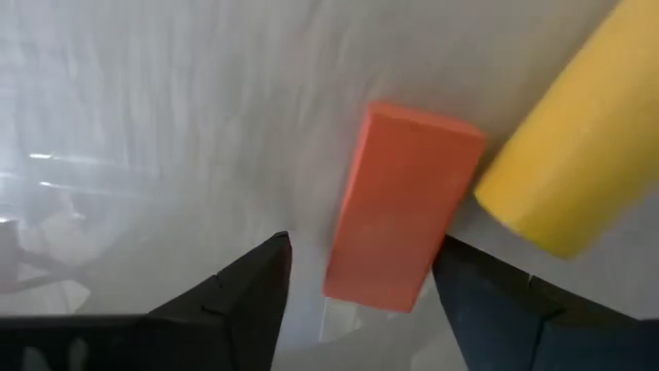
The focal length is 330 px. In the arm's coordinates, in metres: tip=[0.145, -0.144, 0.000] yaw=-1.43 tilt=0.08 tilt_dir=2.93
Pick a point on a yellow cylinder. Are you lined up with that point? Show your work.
Yellow cylinder: at (577, 155)
Where the gripper would land: (363, 246)
Offset right in the picture ≈ 0.042 m
Offset up in the picture ≈ 0.040 m
Picture right, in the arm's axes = (cos(yaw), sin(yaw)) = (cos(-1.43), sin(-1.43)) = (0.140, -0.990)
Picture up, in the arm's axes = (-sin(yaw), cos(yaw)) = (0.990, 0.140)
Move = offset right * picture right + offset up * picture up = 0.042 * (0.140, -0.990) + 0.040 * (0.990, 0.140) = (0.045, -0.036) m
Target = tip + move = (0.145, -0.144) + (0.045, -0.036) = (0.190, -0.180) m
Length of the move = sqrt(0.045^2 + (-0.036)^2) = 0.058 m
Lined up (within 0.02 m)? 0.058 >= 0.02, so no
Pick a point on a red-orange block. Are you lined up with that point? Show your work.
Red-orange block: at (402, 218)
Where the gripper would land: (363, 246)
Offset right in the picture ≈ 0.009 m
Offset up in the picture ≈ 0.019 m
Picture right, in the arm's axes = (cos(yaw), sin(yaw)) = (cos(-1.43), sin(-1.43)) = (0.140, -0.990)
Picture up, in the arm's axes = (-sin(yaw), cos(yaw)) = (0.990, 0.140)
Move = offset right * picture right + offset up * picture up = 0.009 * (0.140, -0.990) + 0.019 * (0.990, 0.140) = (0.020, -0.006) m
Target = tip + move = (0.145, -0.144) + (0.020, -0.006) = (0.165, -0.150) m
Length of the move = sqrt(0.020^2 + (-0.006)^2) = 0.021 m
Lined up (within 0.02 m)? 0.021 >= 0.02, so no
